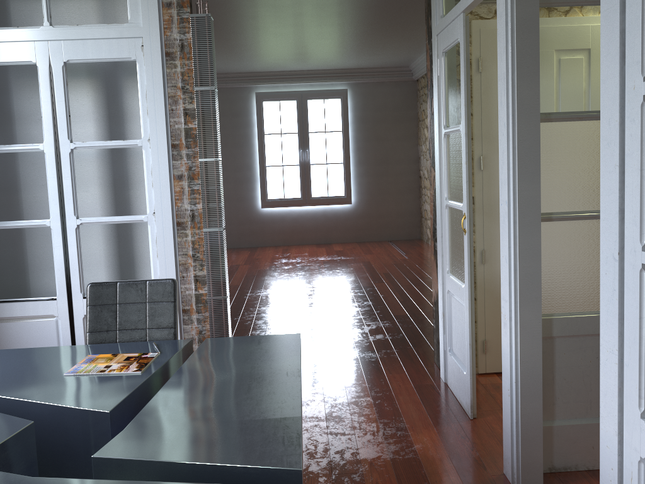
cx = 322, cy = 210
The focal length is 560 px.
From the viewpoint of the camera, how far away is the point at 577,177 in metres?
2.43

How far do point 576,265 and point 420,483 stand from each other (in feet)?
3.90

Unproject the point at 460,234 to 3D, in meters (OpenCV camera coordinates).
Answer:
(0.78, 0.14, 3.16)

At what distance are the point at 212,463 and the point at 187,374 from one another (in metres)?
0.68

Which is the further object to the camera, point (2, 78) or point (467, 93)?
point (2, 78)

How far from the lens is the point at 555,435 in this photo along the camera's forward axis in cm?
251

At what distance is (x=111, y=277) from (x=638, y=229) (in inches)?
121

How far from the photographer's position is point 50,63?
3104 millimetres

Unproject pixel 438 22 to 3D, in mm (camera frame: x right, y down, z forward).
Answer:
(698, -1132, 3351)

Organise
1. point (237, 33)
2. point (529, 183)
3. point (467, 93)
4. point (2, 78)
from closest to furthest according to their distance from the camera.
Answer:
point (529, 183) → point (467, 93) → point (2, 78) → point (237, 33)

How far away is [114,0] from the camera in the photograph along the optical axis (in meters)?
3.43

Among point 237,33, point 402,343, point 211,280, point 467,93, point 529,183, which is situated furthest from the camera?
point 237,33

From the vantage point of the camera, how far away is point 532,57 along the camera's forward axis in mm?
2265

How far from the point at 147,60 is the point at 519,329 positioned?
2.38 m

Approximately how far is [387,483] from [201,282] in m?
1.48

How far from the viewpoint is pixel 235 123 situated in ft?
31.6

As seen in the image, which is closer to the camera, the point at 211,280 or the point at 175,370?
the point at 175,370

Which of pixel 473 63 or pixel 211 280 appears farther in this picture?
pixel 473 63

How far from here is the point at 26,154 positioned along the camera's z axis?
137 inches

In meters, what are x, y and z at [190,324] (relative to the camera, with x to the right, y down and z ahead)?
(-0.77, 0.66, 3.26)

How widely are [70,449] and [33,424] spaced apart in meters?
0.19

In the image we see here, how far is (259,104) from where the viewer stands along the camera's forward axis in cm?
950

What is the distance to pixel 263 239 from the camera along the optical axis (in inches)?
387
